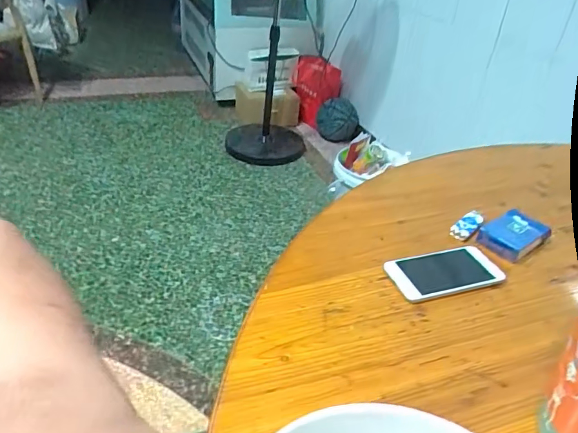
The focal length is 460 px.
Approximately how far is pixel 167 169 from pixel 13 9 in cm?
107.4

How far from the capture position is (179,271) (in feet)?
5.293

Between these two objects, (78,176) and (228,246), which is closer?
(228,246)

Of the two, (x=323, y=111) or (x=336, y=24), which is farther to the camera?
(x=323, y=111)

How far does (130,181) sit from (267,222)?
685 mm

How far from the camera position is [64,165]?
201.9 cm

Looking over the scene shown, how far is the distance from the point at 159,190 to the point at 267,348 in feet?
5.615

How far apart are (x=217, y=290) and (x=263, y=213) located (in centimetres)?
50.4

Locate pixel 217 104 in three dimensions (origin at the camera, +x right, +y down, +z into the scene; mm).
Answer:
(-435, -677, 2773)

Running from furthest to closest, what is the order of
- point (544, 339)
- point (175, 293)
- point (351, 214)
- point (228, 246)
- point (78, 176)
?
point (78, 176) > point (228, 246) > point (175, 293) > point (351, 214) > point (544, 339)

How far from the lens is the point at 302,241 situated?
57.6cm

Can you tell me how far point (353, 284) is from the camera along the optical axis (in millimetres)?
516

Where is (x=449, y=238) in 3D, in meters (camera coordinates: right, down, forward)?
(0.210, 0.029, 0.601)

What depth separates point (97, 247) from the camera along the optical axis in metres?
1.675

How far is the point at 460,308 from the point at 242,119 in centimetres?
237.3

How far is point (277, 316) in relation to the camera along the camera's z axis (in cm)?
47.4

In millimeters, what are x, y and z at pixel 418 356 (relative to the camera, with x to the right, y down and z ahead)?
(126, 135, 444)

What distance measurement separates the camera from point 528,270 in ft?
1.832

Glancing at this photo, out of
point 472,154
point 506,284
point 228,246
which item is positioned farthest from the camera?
point 228,246

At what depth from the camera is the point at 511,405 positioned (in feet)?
1.337

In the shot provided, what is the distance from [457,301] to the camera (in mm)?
505

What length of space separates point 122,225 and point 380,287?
147.6 cm
